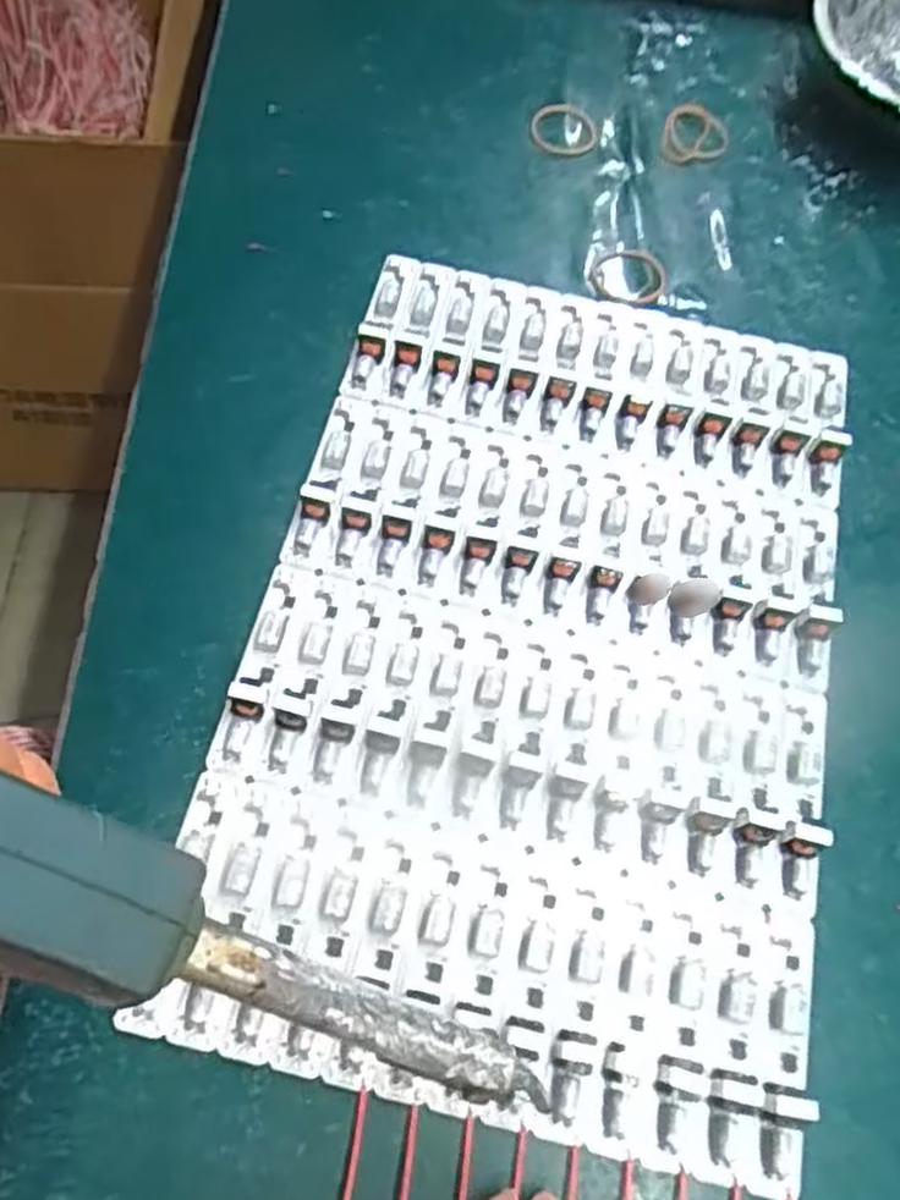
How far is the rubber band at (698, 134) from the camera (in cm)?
42.5
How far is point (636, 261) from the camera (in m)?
0.38
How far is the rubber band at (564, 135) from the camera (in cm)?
42.0
